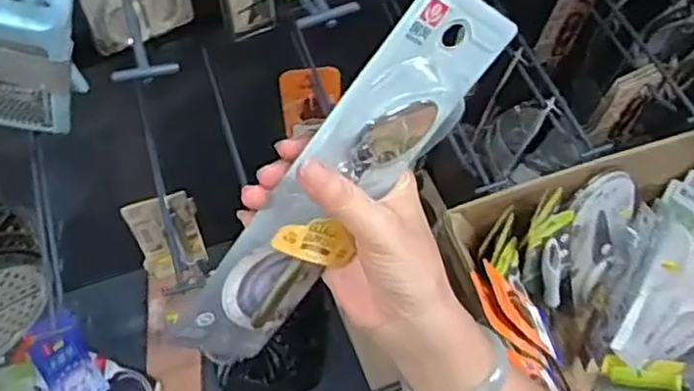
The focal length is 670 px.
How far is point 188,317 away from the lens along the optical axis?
38.5 centimetres

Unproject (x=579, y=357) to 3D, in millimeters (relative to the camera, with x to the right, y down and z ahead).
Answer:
(331, 229, 1013)

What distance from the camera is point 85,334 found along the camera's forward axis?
4.322ft

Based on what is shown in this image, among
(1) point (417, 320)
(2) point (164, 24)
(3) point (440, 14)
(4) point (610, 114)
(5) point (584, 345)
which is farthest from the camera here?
(5) point (584, 345)

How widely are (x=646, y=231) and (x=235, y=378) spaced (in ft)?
2.46

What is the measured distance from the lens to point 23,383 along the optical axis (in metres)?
1.27

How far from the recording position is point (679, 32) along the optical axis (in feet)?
2.95

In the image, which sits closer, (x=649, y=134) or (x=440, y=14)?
(x=440, y=14)

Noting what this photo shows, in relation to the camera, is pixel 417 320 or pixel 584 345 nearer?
pixel 417 320

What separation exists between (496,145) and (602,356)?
0.44 meters

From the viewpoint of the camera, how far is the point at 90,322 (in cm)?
133.3

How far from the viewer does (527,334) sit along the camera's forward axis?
31.51 inches

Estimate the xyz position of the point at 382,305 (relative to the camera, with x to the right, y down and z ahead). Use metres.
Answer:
(0.018, 0.058, 0.369)

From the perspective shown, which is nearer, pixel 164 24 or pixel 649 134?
pixel 164 24

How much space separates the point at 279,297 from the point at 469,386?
0.388 feet

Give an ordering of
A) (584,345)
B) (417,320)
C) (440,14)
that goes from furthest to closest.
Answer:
(584,345) → (417,320) → (440,14)

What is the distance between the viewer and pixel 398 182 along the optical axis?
1.226 feet

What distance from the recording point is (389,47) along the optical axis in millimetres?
313

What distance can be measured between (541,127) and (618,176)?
0.14 meters

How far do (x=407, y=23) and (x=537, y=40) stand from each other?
705mm

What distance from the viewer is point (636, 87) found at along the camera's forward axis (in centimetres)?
83.6

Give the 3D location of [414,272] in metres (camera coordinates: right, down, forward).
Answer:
(0.033, 0.038, 0.349)

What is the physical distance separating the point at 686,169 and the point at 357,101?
777mm
